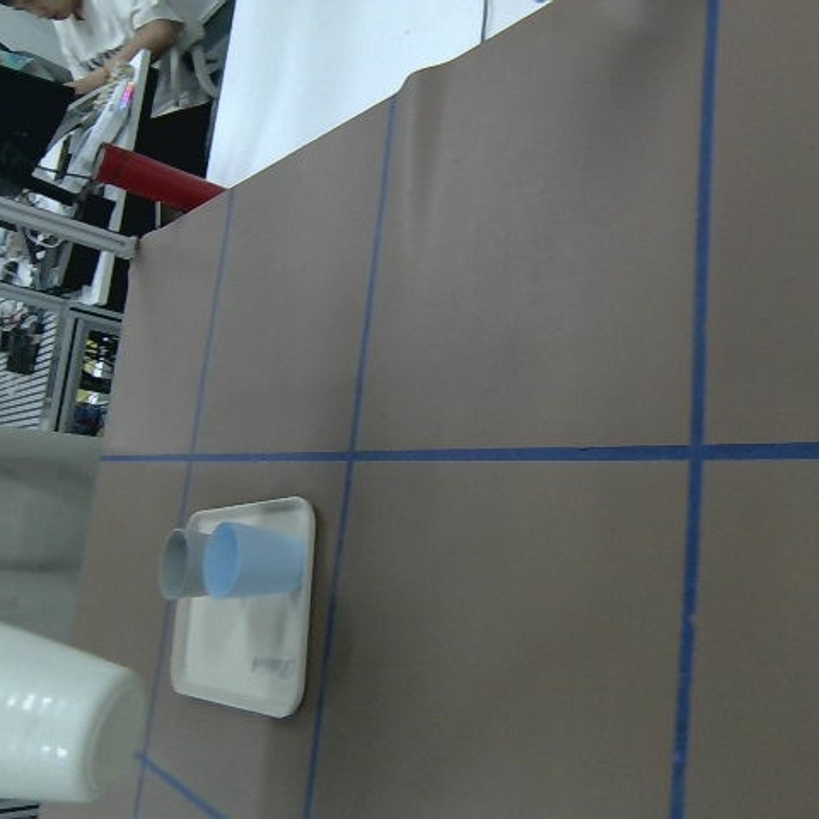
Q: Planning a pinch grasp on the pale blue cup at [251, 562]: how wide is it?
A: 2.5 inches
